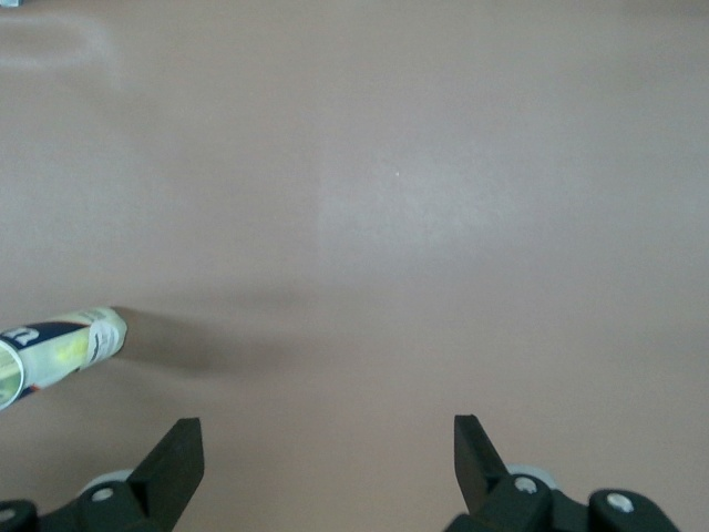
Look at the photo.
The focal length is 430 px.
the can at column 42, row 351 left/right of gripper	left
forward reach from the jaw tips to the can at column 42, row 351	10.9 inches
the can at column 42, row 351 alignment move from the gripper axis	12.4 inches to the left, 2.4 inches down
